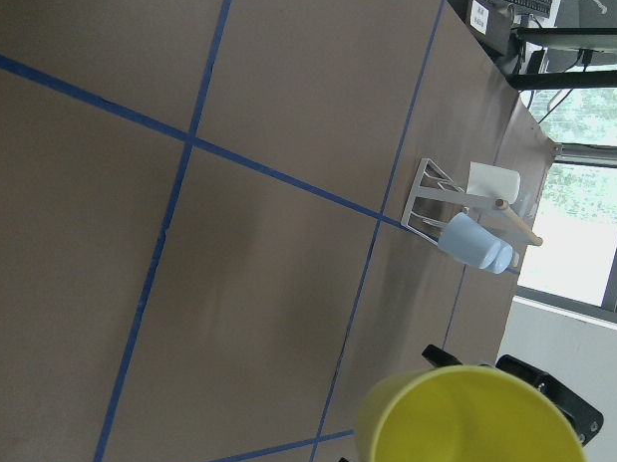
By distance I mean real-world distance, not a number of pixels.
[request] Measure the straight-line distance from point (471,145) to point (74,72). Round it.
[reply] approximately 0.81 metres
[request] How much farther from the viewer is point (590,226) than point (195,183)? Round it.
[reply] approximately 2.06 metres
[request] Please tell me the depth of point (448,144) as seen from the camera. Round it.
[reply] approximately 0.92 metres
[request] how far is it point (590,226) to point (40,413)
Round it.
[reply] approximately 2.83 metres
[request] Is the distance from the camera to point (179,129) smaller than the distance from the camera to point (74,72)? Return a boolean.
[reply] false
